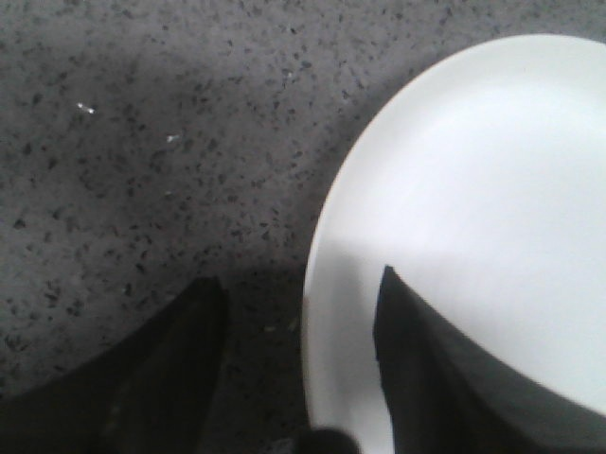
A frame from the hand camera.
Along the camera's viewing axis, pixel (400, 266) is 5.8 in out.
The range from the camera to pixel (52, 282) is 4.8 in.
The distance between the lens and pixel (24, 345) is 4.7 in.
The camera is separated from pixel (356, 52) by 6.2 in.
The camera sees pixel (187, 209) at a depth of 5.3 in.
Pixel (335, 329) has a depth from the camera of 5.3 in.
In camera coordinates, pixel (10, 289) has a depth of 4.7 in.
